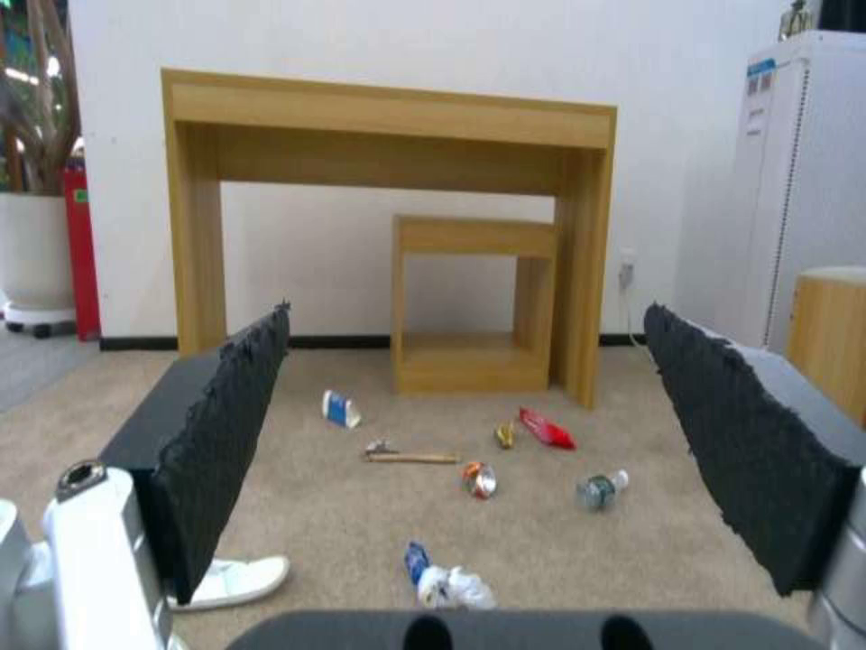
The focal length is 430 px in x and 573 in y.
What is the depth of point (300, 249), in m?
1.902
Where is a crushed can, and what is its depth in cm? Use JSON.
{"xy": [479, 479], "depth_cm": 104.5}
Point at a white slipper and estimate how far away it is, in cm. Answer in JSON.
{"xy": [233, 583], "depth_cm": 76.2}
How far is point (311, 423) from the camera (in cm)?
133.7
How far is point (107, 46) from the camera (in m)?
1.662
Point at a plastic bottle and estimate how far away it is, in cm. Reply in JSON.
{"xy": [338, 407], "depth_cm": 133.3}
